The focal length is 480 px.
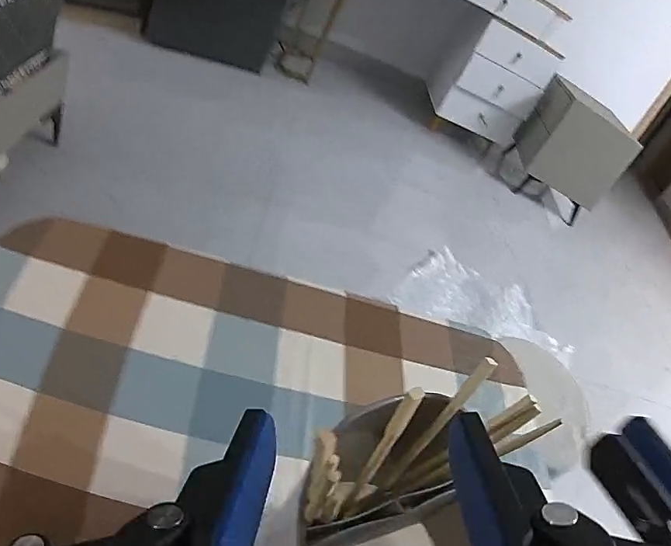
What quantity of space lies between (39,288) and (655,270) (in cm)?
249.6

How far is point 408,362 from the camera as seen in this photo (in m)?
0.475

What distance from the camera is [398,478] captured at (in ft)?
0.726

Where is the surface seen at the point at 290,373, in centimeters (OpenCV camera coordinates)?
(-4.0, 8.8, 41.5)

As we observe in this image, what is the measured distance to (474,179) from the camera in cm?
175.6

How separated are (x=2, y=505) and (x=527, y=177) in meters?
1.951

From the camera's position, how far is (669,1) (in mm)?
1645

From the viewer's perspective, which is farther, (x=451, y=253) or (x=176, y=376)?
(x=451, y=253)

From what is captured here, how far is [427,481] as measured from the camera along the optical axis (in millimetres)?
221

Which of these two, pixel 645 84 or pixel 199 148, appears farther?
pixel 645 84

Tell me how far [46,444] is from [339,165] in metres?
1.257

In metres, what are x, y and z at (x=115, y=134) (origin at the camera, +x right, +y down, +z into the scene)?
(-0.583, -0.372, 1.140)

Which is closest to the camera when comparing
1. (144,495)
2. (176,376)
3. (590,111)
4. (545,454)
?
(144,495)

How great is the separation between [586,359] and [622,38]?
1.662 meters

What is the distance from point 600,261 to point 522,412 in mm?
1851

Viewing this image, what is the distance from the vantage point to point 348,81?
1.950 metres

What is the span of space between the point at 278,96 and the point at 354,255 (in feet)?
2.541

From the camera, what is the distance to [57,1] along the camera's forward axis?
0.745 m

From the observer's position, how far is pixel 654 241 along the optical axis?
2.347 meters

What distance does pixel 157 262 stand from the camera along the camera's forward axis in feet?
1.452

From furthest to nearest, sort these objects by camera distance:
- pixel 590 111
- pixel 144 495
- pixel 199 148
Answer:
pixel 590 111 → pixel 199 148 → pixel 144 495

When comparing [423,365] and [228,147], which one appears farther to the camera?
[228,147]

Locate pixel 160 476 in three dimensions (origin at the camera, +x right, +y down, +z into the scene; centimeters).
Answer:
(-12.7, 14.3, 30.7)
